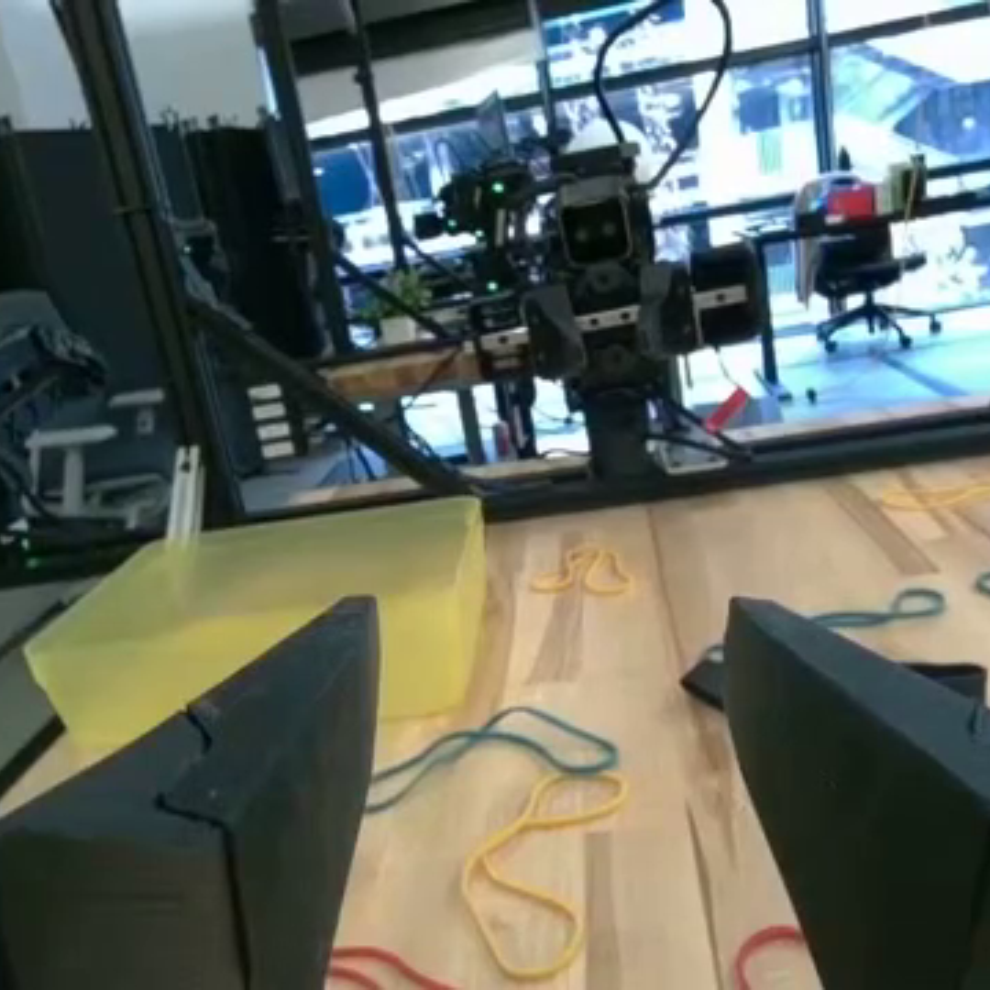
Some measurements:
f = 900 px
In the photo, the yellow translucent bin near x=191, y=644 is found to the left of the gripper.
The approach depth from the fingertips to the yellow translucent bin near x=191, y=644 is about 0.330 meters.
